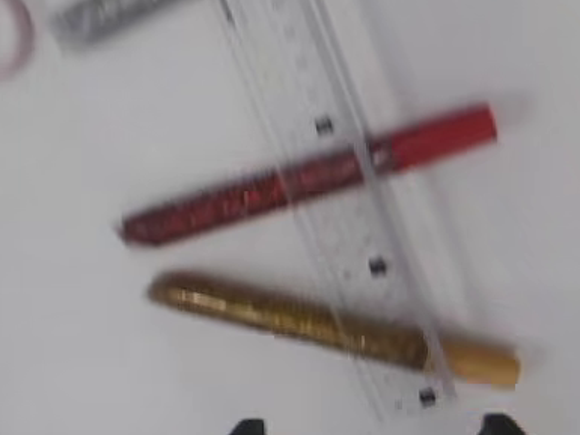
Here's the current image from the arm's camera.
If I'm looking through this camera, how far away is the red glue pen near (312, 176)?
1: 0.47m
2: 0.24m
3: 0.12m
4: 0.92m
2
how long the gold glue pen near (327, 325) in real life
1: 0.04m
2: 0.13m
3: 0.07m
4: 0.23m
2
Guess how far the gold glue pen near (327, 325) is from the lens.
1: 0.25m
2: 0.11m
3: 0.55m
1
